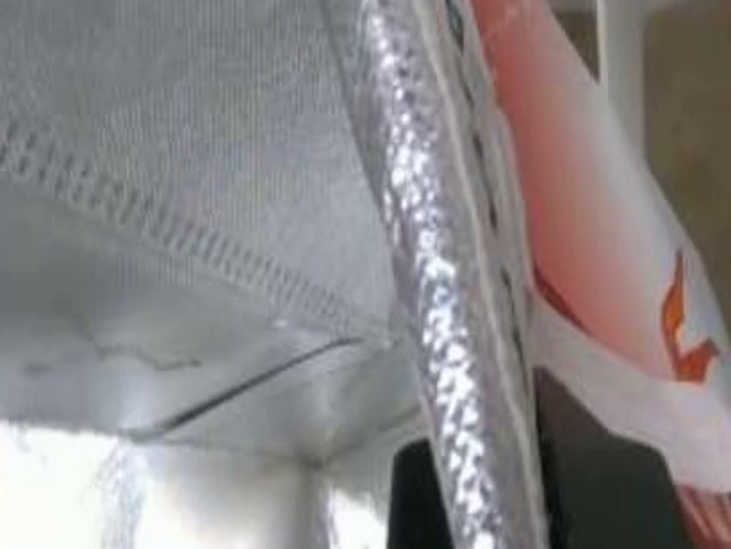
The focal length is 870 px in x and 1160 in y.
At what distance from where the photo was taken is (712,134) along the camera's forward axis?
1284mm

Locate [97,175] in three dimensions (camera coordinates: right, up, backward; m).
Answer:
(-0.050, 0.014, -0.171)

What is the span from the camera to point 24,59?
0.159 metres

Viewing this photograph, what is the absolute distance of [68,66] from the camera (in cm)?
16.2

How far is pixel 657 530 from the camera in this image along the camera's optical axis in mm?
107

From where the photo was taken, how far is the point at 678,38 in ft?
4.678

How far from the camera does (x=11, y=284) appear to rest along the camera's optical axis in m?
0.202

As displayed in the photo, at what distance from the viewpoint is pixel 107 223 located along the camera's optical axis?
177 millimetres

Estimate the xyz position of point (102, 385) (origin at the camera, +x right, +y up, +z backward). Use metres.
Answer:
(-0.068, -0.022, -0.233)

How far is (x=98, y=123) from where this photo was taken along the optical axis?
168 mm

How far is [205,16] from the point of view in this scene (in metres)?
0.163
